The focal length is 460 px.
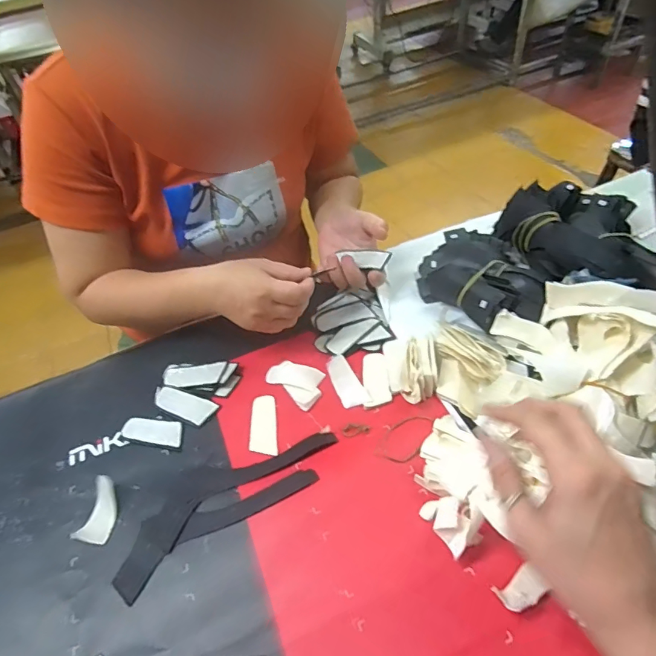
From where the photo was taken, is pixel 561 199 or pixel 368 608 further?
pixel 561 199

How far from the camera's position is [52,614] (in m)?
0.377

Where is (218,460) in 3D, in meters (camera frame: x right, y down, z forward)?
(-0.111, 0.133, 0.456)

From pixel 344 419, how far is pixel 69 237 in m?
0.392

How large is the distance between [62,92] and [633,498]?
576 millimetres

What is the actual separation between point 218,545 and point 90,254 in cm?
38.1

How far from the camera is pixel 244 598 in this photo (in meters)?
0.374

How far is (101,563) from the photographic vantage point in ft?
1.313

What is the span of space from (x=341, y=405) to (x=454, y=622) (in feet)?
0.686

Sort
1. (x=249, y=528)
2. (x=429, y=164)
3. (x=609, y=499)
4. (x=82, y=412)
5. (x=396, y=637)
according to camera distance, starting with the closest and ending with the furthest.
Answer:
(x=609, y=499) < (x=396, y=637) < (x=249, y=528) < (x=82, y=412) < (x=429, y=164)

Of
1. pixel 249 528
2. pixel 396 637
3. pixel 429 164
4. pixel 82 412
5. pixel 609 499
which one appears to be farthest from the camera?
pixel 429 164

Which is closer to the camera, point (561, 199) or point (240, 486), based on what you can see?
point (240, 486)

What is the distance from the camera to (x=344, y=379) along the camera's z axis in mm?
503

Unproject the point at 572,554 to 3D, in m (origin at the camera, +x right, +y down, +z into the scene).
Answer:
(0.129, 0.120, 0.250)

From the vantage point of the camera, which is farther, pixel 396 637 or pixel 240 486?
pixel 240 486

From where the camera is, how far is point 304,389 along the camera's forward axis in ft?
1.637

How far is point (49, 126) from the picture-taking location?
1.515 ft

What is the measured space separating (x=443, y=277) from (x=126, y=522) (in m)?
0.418

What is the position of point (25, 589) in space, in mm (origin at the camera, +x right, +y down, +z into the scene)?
(-263, 227, 389)

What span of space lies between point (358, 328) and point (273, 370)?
111mm

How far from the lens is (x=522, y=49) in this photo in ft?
7.532

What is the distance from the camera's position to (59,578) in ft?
1.291

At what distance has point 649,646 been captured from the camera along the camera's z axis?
234 millimetres
